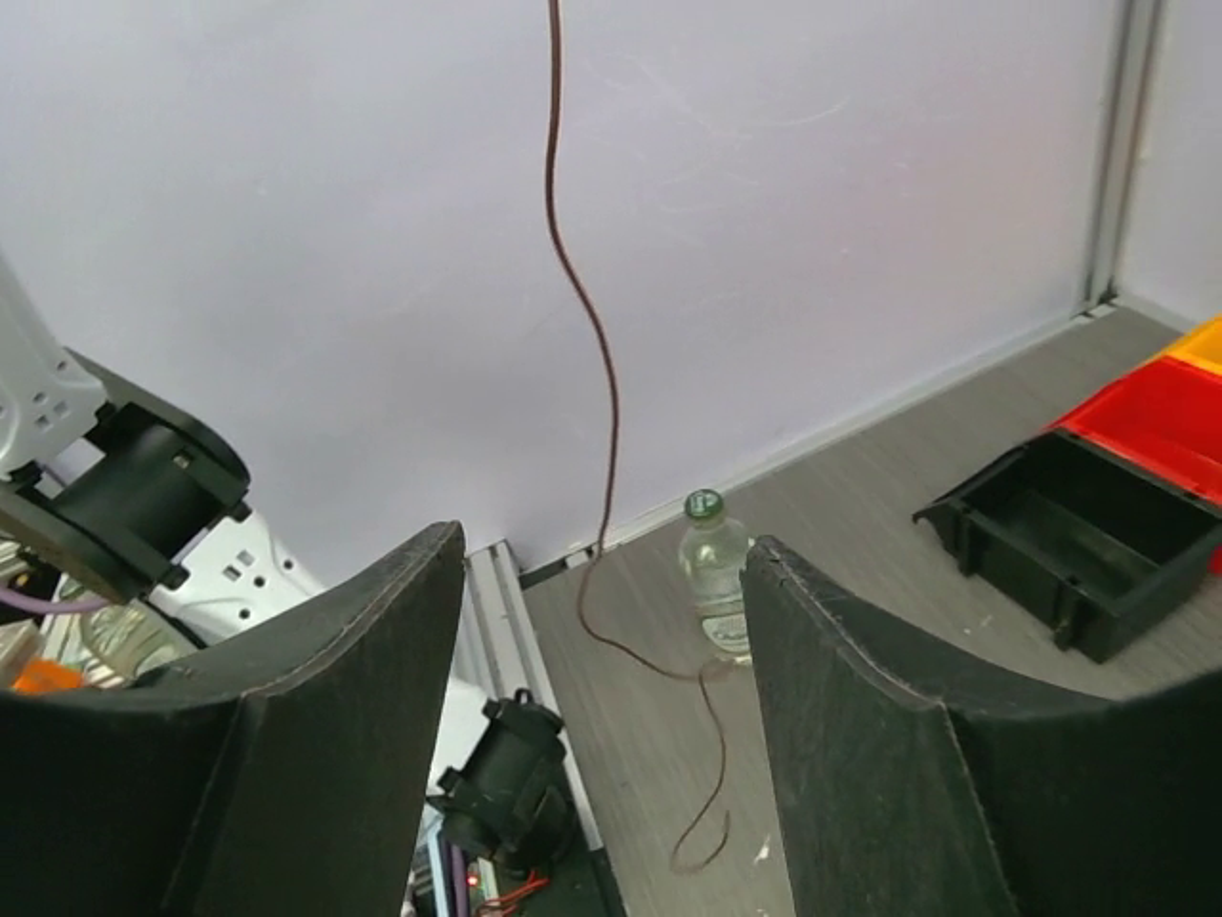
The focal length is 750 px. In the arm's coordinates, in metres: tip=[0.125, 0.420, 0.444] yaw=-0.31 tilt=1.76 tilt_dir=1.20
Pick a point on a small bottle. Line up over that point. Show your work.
Small bottle: at (715, 545)
Going straight down, the gripper lands: below the picture
Gap right in the picture ≈ -0.005 m
Gap up in the picture ≈ 0.271 m
Picture right, in the arm's axes = (cos(yaw), sin(yaw)) = (cos(-0.31), sin(-0.31)) = (0.952, -0.305)
Picture up, in the arm's axes = (-sin(yaw), cos(yaw)) = (0.305, 0.952)
Move = gap right × picture right + gap up × picture up = -0.005 × (0.952, -0.305) + 0.271 × (0.305, 0.952) = (0.078, 0.260) m
New position = tip + move = (0.125, 0.420) + (0.078, 0.260) = (0.203, 0.680) m
Length of the move = √(0.078² + 0.260²) = 0.271 m
Already lined up (within 0.02 m)? 0.271 ≥ 0.02, so no
